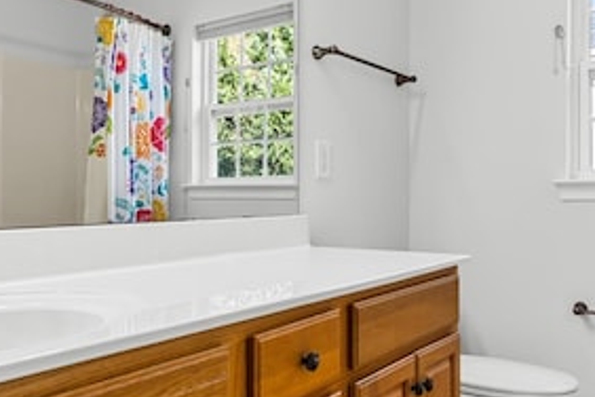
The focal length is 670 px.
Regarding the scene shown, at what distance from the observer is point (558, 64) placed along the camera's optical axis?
2461 millimetres

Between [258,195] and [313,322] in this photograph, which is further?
[258,195]

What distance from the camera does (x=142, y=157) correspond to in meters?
1.68

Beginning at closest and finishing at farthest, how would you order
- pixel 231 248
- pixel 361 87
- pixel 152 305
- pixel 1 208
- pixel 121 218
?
pixel 152 305, pixel 1 208, pixel 121 218, pixel 231 248, pixel 361 87

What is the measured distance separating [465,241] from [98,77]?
1.68m

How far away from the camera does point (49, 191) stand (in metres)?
1.44

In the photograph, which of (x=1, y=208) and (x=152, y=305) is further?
(x=1, y=208)

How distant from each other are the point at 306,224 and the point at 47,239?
94 centimetres

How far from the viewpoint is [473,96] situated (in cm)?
266

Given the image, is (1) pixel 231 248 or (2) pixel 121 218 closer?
(2) pixel 121 218

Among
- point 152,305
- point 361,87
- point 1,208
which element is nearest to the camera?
point 152,305

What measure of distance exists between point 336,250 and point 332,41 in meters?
0.73

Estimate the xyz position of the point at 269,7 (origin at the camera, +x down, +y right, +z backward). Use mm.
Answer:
(-581, -85, -2023)

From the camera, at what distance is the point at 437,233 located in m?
2.77

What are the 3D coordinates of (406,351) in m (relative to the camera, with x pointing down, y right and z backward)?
(0.35, 0.25, -1.54)

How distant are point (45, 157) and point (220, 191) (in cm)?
56

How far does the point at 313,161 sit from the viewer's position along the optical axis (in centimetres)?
222

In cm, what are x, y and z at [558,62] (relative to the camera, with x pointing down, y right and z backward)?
(-51, 97, -246)

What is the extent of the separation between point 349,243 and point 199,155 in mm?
803

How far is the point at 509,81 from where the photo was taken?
8.41 ft

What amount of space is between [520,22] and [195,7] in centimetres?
136

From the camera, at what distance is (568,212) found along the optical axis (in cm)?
246

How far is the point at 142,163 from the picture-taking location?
1.69 meters
